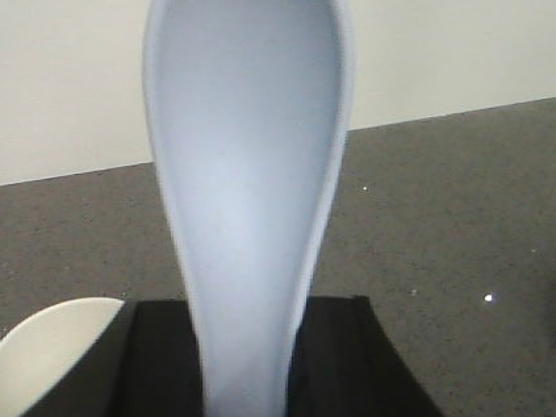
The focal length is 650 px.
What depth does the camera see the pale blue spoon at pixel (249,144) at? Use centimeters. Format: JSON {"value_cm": 12.0}
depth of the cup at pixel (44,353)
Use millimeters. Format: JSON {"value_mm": 358}
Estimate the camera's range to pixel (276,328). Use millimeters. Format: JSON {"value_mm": 111}
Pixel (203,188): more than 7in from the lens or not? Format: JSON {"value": false}
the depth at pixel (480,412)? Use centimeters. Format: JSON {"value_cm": 44.8}
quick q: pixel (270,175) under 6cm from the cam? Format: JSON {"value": false}
